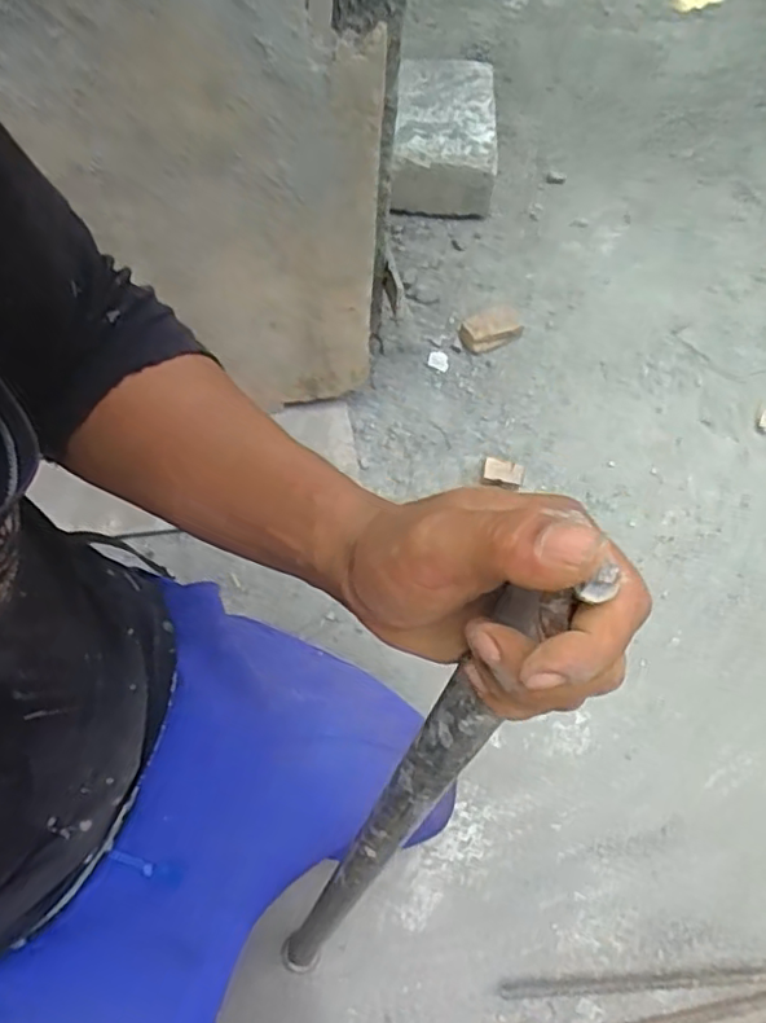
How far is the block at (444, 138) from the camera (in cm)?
131.2
